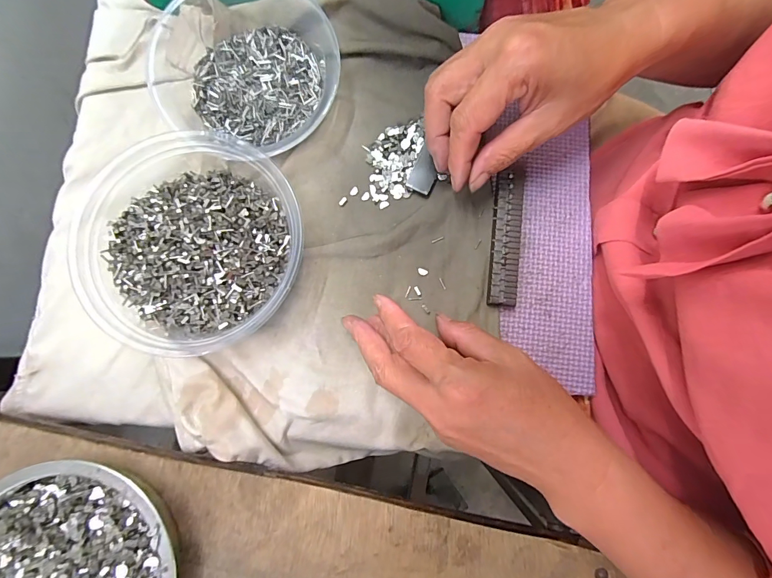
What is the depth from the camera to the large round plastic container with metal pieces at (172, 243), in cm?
24.9
